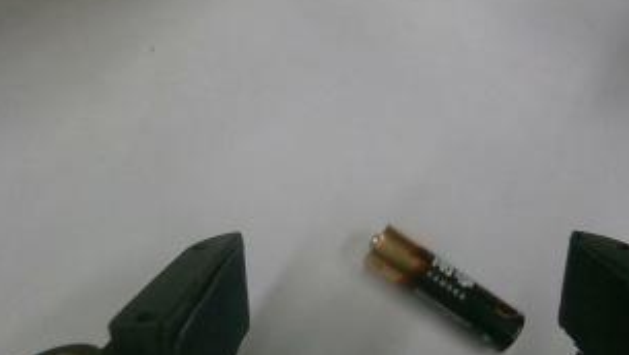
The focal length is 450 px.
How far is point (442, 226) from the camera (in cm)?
15.1
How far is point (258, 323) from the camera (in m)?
0.12
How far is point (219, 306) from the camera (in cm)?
8.1
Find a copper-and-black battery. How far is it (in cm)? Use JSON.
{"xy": [411, 267], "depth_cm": 12.8}
